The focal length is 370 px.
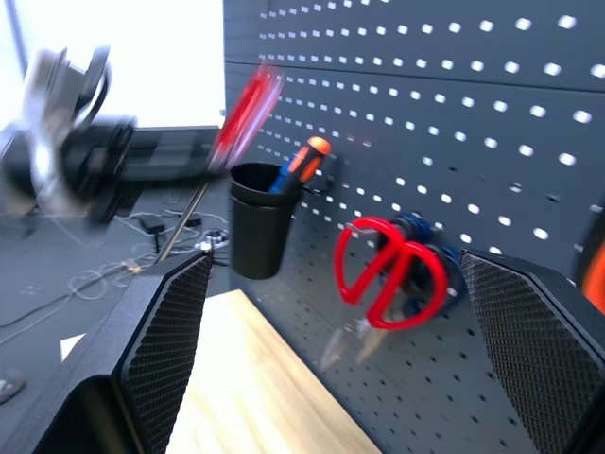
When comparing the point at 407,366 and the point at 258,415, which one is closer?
the point at 407,366

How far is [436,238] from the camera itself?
281 millimetres

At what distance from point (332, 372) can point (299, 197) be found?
9.60 inches

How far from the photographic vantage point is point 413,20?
0.267 metres

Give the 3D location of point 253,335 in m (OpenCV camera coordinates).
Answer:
(-0.068, 0.169, 0.567)

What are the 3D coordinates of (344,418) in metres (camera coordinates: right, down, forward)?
(0.055, 0.231, 0.438)

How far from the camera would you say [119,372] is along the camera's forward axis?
0.191 ft

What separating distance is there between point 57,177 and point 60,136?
2.6 cm

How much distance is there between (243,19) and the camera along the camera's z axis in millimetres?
509

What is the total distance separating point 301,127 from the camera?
427mm

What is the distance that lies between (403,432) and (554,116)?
1.055 feet

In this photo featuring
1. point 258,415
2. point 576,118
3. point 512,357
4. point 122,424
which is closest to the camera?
point 122,424

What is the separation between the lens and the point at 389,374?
378 millimetres

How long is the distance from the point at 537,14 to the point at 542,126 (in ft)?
0.197

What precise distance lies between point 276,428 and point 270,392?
0.176 feet

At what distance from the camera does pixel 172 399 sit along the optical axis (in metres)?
0.075

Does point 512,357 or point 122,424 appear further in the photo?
point 512,357

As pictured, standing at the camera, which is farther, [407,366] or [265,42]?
[265,42]

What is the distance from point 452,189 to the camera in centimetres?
26.6

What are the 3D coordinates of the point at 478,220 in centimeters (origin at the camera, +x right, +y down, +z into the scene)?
(12.3, -0.3, 25.3)

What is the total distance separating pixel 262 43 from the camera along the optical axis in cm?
47.4

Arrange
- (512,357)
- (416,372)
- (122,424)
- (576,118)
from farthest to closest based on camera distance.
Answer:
(416,372), (576,118), (512,357), (122,424)

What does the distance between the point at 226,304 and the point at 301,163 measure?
36.0 cm
